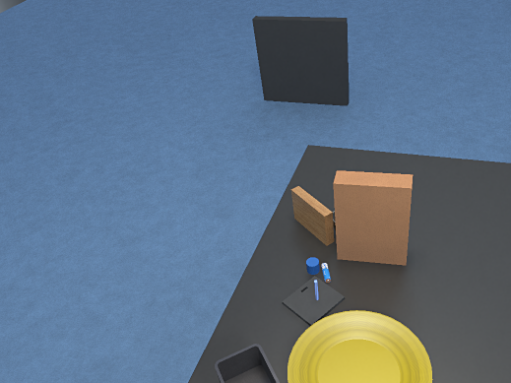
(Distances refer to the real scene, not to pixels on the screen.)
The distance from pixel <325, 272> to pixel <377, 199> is 21.7 cm.
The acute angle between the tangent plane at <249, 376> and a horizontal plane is 2 degrees.
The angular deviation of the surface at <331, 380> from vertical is 90 degrees.
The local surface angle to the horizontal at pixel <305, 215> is 90 degrees.
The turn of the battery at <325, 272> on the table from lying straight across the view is 86 degrees.
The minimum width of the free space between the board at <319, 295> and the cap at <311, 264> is 1.0 cm.
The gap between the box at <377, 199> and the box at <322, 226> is 2.0 cm.
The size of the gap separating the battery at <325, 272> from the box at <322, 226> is 6.8 cm.
